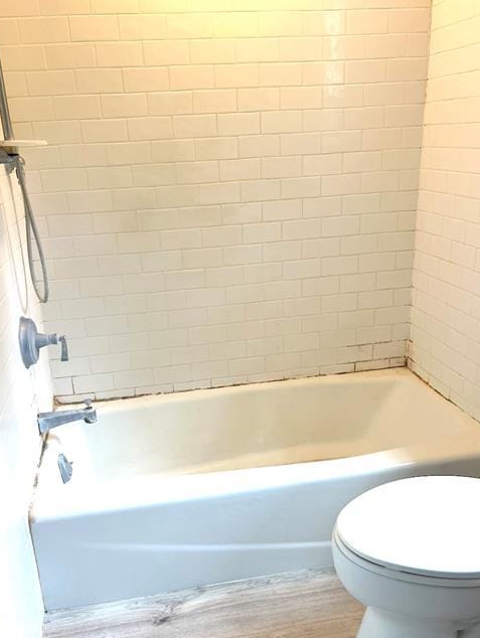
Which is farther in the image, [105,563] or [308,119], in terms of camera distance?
[308,119]

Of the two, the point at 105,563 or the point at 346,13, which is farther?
the point at 346,13

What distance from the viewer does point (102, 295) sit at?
7.45ft

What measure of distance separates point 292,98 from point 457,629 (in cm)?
181

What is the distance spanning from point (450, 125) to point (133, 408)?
5.29 ft

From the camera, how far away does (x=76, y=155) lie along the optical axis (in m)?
2.11

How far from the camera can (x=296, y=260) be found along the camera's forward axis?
2.38 meters

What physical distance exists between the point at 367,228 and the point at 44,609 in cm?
183

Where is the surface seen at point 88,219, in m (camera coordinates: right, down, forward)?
(-0.57, -0.37, 2.18)

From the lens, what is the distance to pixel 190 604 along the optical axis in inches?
71.6

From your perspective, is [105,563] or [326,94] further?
[326,94]

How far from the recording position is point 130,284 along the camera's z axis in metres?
2.28

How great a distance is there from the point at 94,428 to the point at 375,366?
4.08ft

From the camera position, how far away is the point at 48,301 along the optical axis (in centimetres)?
225

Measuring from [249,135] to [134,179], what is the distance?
0.46 meters

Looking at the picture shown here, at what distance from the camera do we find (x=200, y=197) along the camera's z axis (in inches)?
87.9

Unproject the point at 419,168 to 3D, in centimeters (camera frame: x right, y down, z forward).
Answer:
(72, -61, 236)

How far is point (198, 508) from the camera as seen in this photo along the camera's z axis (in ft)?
5.89

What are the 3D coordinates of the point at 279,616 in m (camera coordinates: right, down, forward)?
(0.12, 0.92, 1.76)

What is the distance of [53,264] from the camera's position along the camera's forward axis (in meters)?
2.22

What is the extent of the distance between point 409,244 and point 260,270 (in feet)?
2.11
